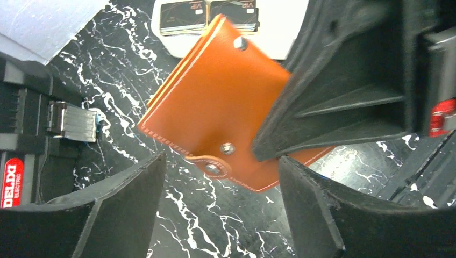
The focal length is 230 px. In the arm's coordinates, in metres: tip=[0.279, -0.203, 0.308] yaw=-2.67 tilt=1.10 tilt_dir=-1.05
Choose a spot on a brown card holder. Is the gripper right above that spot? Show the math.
Brown card holder: at (211, 102)
Going straight down, the gripper lands at: (220, 158)
Error right in the image: about -0.001 m
Error up in the image: about 0.026 m
Image right, in the arm's axes = (cos(yaw), sin(yaw)) = (cos(-2.67), sin(-2.67)) = (-0.891, -0.454)
Image up, in the arm's axes = (-sin(yaw), cos(yaw)) = (0.454, -0.891)
Move = error right * image right + error up * image up = -0.001 * (-0.891, -0.454) + 0.026 * (0.454, -0.891) = (0.013, -0.023) m
Target = tip + move = (0.279, -0.203) + (0.013, -0.023) = (0.292, -0.226) m
Length of the move = sqrt(0.013^2 + (-0.023)^2) = 0.026 m
Lined up (within 0.02 m)? 0.026 >= 0.02, so no
